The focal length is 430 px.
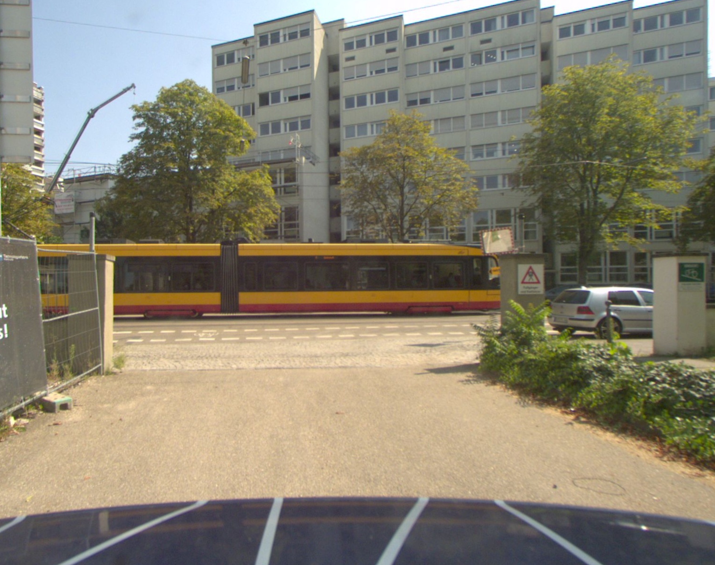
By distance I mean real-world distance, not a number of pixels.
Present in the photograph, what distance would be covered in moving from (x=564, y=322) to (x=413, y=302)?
24.9 feet

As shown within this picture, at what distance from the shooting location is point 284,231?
35050 millimetres

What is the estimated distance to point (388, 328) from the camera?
15.2 m

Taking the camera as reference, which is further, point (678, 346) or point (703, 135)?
point (703, 135)

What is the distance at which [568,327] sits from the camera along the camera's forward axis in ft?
43.5

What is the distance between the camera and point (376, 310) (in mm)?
19738

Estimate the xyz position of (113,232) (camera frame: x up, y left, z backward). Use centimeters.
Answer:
(343, 1678, -2687)

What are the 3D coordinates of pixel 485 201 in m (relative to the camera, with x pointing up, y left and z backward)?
(7.04, -10.67, -40.16)

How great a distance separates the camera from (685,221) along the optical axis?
125 feet

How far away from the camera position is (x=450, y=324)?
54.6ft

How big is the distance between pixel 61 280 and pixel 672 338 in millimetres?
10518

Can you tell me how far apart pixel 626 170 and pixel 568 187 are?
12.6ft

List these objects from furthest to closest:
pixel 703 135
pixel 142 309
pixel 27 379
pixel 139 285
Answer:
pixel 703 135, pixel 139 285, pixel 142 309, pixel 27 379

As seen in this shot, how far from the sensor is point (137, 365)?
8.09m

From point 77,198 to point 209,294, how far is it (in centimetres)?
2936

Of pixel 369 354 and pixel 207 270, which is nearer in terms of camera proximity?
pixel 369 354

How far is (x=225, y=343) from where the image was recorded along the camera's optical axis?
480 inches

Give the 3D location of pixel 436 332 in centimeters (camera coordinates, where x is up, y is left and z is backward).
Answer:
(-161, -240, -1455)

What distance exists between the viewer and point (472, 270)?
23368 millimetres

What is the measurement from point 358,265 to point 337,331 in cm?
785

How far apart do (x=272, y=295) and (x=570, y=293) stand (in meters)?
10.8

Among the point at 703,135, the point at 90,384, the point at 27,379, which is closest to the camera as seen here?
the point at 27,379
